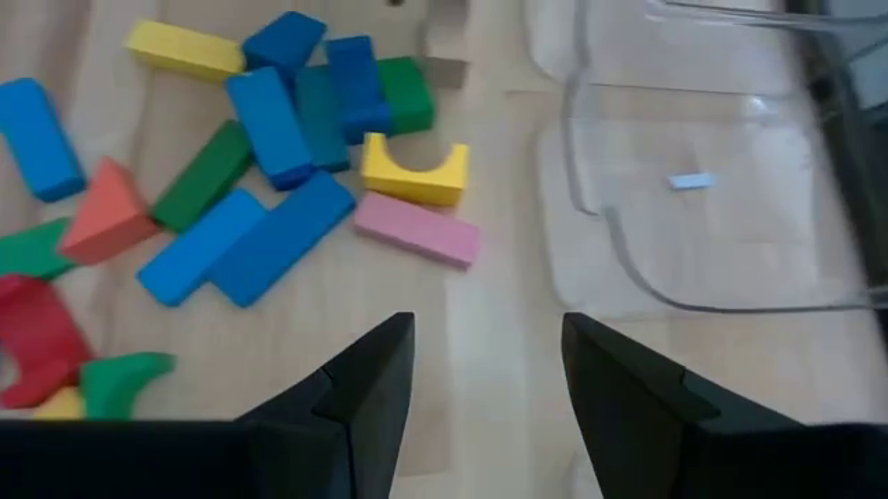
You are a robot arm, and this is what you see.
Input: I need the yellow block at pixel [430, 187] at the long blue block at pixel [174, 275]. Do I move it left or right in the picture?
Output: Left
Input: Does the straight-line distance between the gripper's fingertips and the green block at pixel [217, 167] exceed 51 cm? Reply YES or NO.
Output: NO
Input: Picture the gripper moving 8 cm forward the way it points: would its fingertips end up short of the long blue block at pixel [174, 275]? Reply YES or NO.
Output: YES
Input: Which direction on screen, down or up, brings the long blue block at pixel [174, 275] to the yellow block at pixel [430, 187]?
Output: Up
